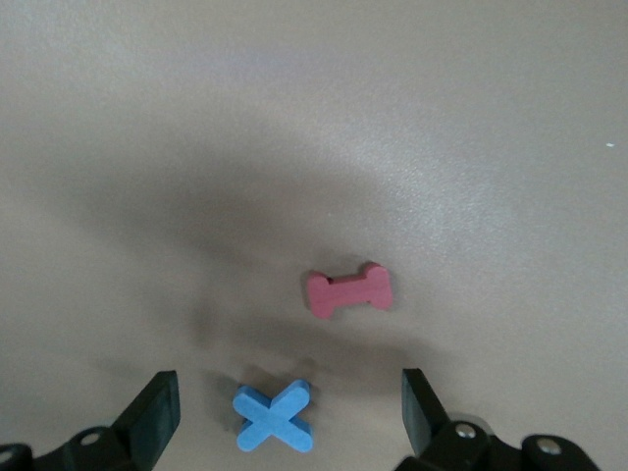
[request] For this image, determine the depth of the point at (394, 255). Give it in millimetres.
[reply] 151 mm
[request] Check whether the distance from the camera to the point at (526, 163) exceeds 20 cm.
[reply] No
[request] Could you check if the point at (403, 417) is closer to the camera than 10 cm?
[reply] No
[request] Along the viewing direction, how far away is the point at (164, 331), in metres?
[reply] 0.157 m
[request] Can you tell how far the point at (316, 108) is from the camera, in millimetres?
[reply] 144 mm
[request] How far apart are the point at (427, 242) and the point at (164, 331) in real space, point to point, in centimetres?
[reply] 11.3 cm
